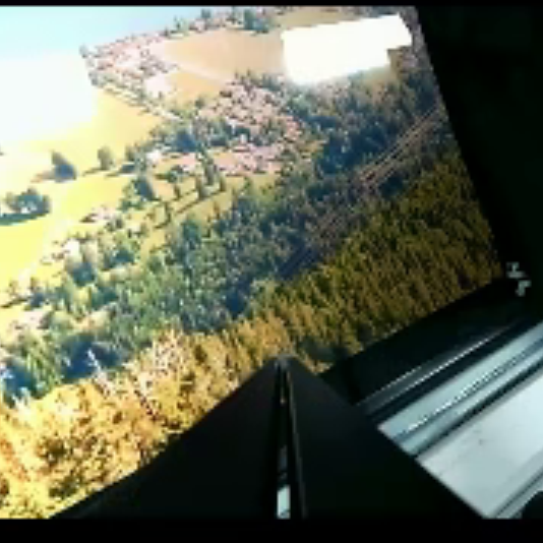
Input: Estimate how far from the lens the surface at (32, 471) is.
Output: about 41.6 centimeters
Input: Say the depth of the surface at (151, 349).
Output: about 47.5 centimeters
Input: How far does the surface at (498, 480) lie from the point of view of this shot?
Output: about 62.8 centimeters
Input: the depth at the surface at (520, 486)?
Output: about 63.5 centimeters
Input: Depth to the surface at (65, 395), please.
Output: about 43.6 centimeters
